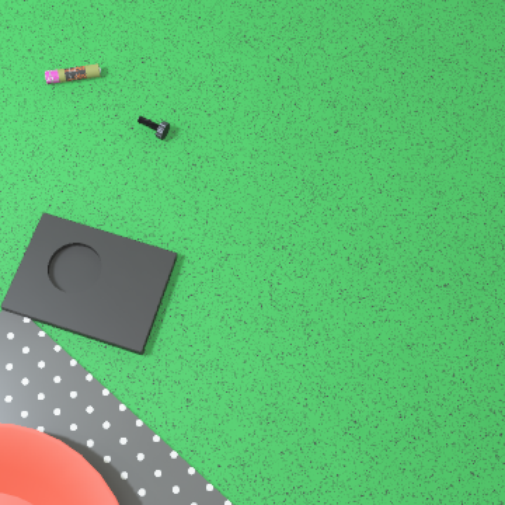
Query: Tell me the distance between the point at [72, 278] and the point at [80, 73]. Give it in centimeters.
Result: 17.4
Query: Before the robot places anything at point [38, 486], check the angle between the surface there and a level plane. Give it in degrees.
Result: 23
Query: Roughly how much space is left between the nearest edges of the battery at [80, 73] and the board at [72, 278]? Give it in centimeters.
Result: 11.7
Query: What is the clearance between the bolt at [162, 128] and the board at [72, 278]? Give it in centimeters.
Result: 8.7
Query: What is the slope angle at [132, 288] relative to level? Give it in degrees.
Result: 0
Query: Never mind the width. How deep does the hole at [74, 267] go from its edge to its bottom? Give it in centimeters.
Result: 0.6
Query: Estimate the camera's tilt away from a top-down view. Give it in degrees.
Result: 23
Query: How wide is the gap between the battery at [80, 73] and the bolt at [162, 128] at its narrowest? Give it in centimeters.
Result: 5.3
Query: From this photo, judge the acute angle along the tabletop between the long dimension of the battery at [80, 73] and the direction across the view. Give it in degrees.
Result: 12
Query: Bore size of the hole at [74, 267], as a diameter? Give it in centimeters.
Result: 3.9
